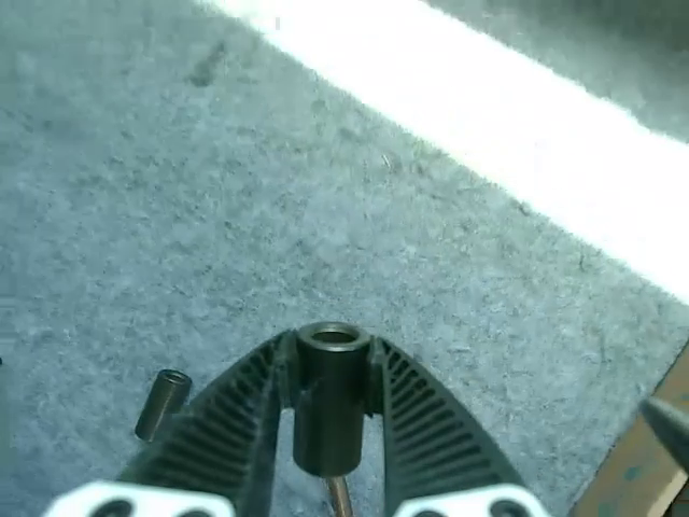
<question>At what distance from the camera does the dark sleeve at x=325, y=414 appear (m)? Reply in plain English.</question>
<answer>Along the camera's viewing axis, the dark sleeve at x=325, y=414 is 0.116 m out.</answer>
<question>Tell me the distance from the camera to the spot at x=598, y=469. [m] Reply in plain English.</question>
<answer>The distance from the camera to the spot at x=598, y=469 is 0.255 m.</answer>
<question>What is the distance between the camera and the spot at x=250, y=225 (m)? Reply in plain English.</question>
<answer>In camera coordinates, the spot at x=250, y=225 has a depth of 0.273 m.</answer>
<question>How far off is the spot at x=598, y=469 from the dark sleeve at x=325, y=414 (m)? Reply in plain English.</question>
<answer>Straight-line distance, the dark sleeve at x=325, y=414 to the spot at x=598, y=469: 0.206 m.</answer>
